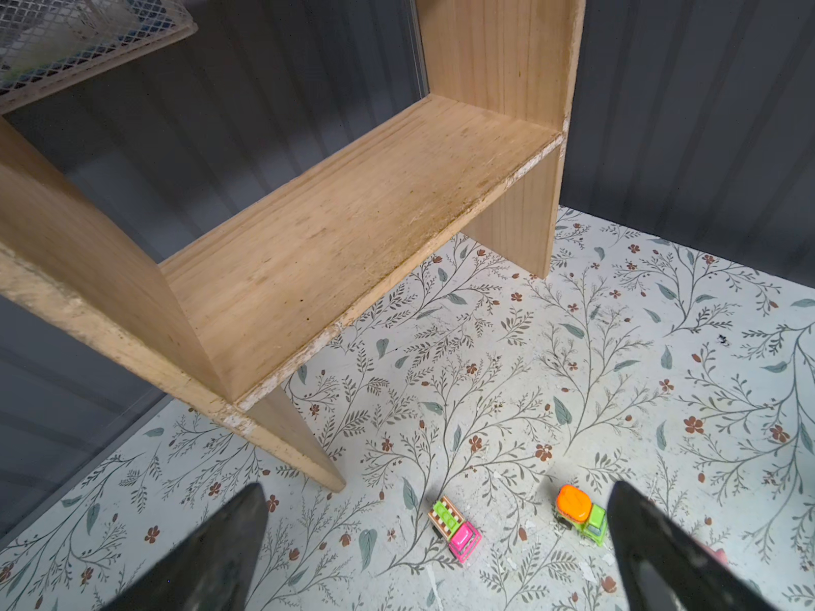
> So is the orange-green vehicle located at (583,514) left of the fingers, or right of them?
Right.
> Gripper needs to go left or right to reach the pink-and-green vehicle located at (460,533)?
Right.
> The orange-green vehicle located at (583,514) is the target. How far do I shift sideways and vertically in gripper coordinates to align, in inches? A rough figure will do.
5 in right, then 8 in down.
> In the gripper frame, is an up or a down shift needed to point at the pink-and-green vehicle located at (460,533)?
Down.
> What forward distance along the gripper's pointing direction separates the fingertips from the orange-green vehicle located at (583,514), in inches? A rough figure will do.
5 in.
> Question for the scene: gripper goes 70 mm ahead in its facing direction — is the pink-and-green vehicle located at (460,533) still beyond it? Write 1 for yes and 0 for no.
1
